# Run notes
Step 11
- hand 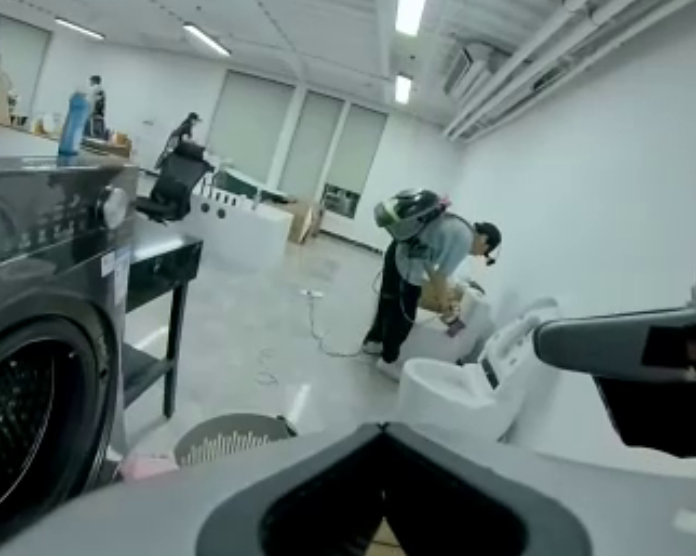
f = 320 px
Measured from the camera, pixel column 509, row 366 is 5 ft away.
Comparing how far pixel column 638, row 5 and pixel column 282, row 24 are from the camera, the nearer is pixel column 638, row 5.
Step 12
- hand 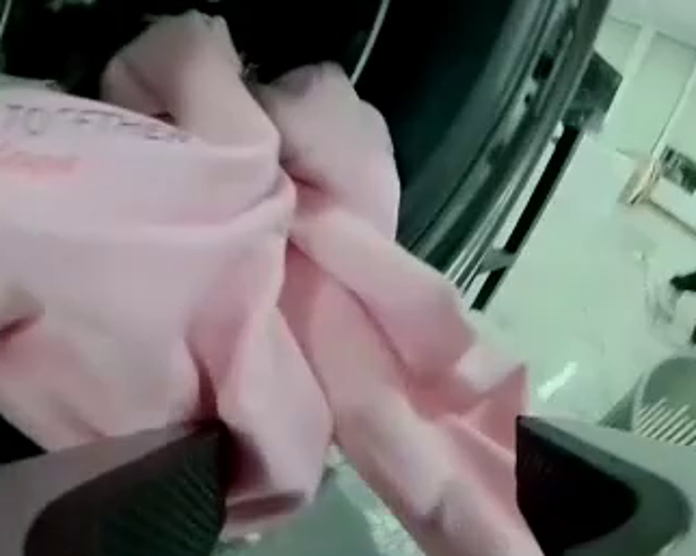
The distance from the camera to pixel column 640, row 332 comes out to 4 ft.
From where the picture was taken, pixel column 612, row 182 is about 7 ft away.
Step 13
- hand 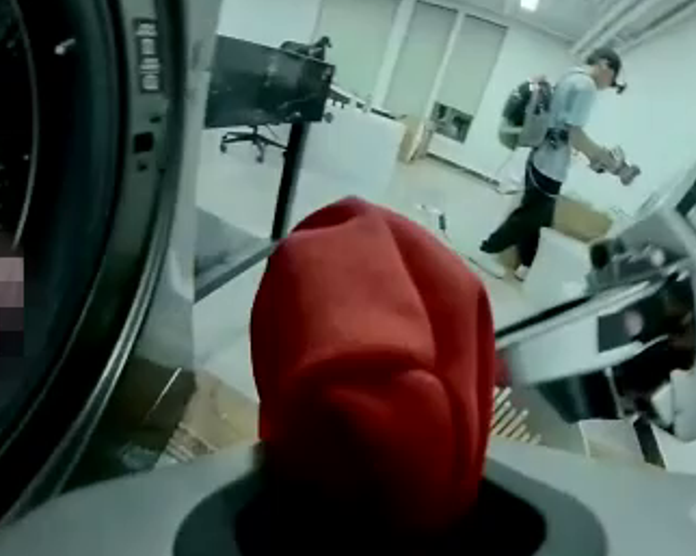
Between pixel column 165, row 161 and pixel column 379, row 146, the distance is 10 ft.
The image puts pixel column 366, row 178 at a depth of 10 ft.
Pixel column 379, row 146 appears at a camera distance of 10 ft.
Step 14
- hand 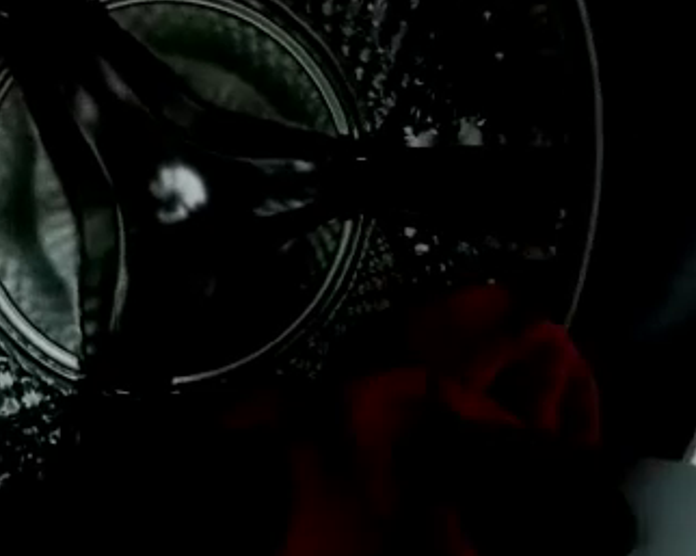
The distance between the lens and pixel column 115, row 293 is 1 ft.
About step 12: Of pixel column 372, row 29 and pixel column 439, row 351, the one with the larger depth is pixel column 372, row 29.
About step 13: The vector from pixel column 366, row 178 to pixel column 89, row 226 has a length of 10 ft.
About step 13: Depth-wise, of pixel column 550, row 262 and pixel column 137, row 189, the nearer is pixel column 137, row 189.
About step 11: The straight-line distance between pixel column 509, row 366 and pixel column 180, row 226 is 11 ft.
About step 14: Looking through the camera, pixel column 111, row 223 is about 1 ft away.
